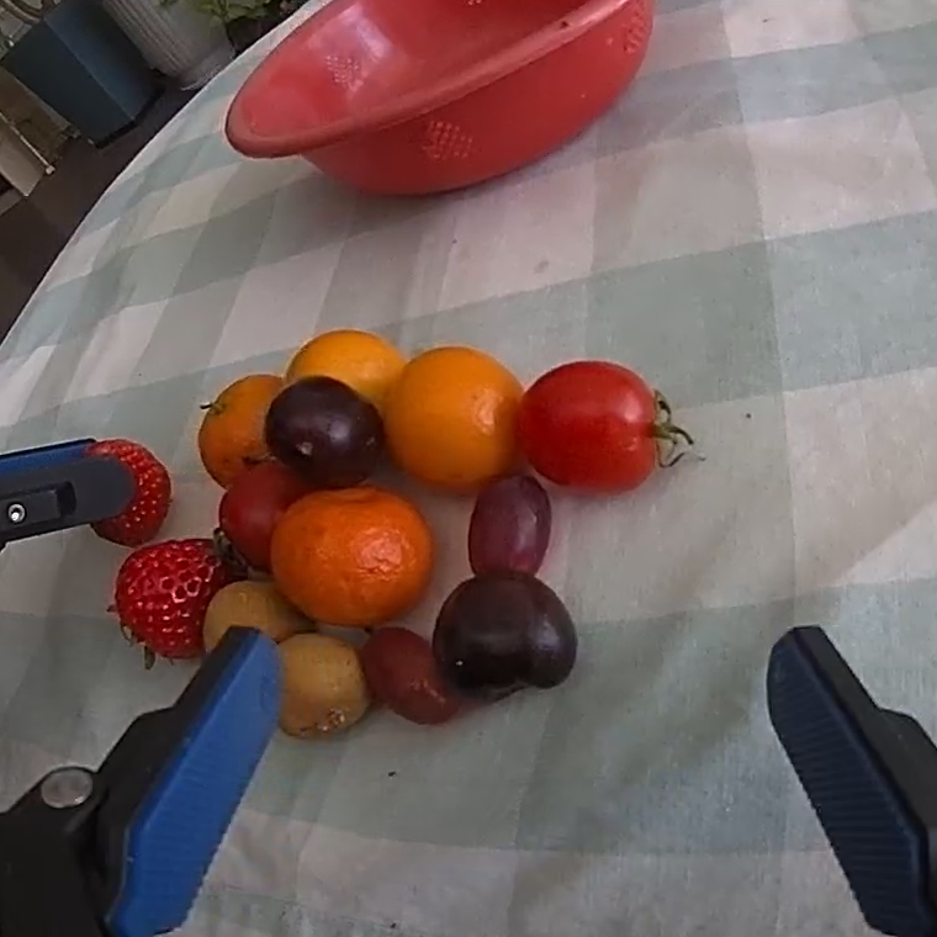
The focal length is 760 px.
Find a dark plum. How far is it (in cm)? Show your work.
Location: (506, 635)
Edges: (434, 647), (569, 619)
Size in the image = sqrt((569 - 434)**2 + (647 - 619)**2) = 138 px
Physical size ~ 2.9 cm
Distance from the camera = focal length * physical size / size in the image = 760 * 2.9 / 138 = 16.0 cm
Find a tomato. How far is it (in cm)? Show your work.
Location: (594, 429)
Edges: (554, 370), (636, 487)
Size in the image = sqrt((636 - 554)**2 + (487 - 370)**2) = 143 px
Physical size ~ 3.2 cm
Distance from the camera = focal length * physical size / size in the image = 760 * 3.2 / 143 = 17.0 cm
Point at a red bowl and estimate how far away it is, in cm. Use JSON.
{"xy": [382, 117], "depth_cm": 20.4}
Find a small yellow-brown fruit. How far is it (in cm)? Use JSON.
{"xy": [328, 697], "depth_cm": 16.2}
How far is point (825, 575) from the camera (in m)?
0.147
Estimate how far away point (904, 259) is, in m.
0.180
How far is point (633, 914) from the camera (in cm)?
12.3
